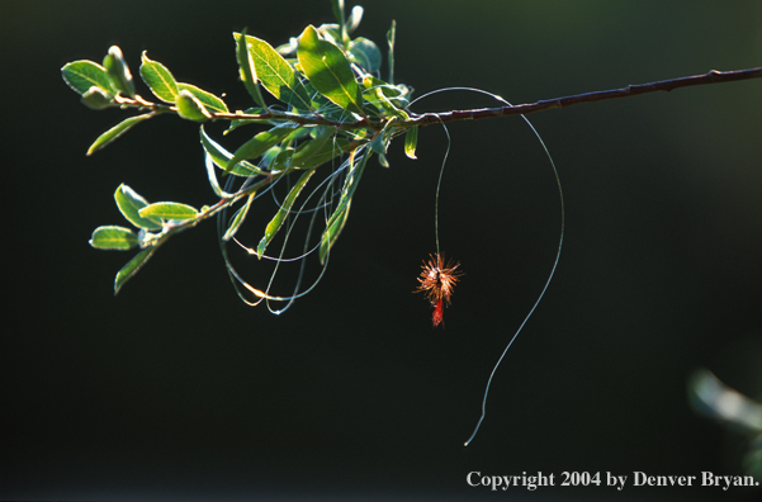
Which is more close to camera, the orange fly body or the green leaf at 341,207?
The green leaf.
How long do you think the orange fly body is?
2.0 cm.
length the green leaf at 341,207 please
2.7 cm.
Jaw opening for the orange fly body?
1.0 cm.
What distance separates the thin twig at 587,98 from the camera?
14.3 cm.
